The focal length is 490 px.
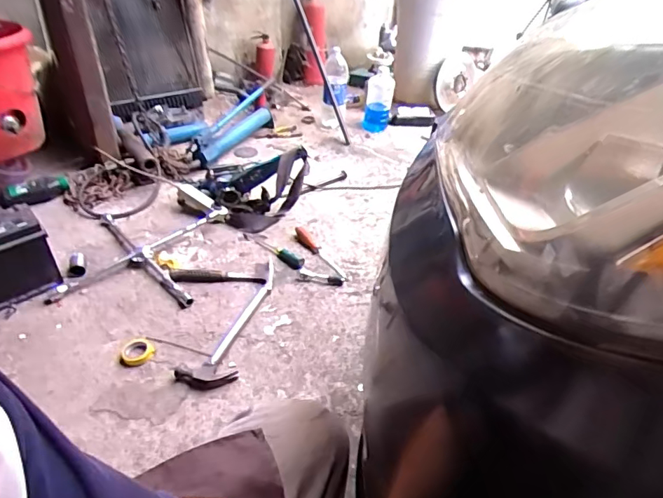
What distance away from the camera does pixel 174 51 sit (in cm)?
229.0

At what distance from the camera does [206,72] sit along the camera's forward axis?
92.87 inches

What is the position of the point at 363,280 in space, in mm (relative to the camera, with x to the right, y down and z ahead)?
(92, 90, 1427)

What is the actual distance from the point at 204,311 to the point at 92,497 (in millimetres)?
997

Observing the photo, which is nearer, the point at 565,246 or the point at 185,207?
the point at 565,246

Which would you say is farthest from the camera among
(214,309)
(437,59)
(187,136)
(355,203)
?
(437,59)

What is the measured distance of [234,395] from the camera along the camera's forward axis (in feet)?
3.53

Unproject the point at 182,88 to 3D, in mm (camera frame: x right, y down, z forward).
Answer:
(-745, -804, 2464)

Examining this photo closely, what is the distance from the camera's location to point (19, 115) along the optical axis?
55.88 inches

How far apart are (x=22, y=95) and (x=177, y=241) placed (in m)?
0.59

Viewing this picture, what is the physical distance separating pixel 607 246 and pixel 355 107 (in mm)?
2636

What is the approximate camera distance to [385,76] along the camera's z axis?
92.94 inches

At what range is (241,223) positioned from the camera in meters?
1.61

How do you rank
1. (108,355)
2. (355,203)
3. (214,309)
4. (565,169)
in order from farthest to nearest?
(355,203), (214,309), (108,355), (565,169)

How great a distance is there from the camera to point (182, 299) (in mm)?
1299

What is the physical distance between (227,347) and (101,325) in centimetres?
32.1

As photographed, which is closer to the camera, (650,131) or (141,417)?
(650,131)

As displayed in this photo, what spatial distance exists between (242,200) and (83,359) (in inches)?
30.25

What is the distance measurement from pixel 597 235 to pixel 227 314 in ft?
3.71

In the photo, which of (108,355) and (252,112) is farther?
(252,112)

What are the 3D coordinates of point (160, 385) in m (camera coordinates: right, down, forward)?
(-0.374, 0.299, 1.080)

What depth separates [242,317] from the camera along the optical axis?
126.8cm

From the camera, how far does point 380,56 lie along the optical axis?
252.7cm
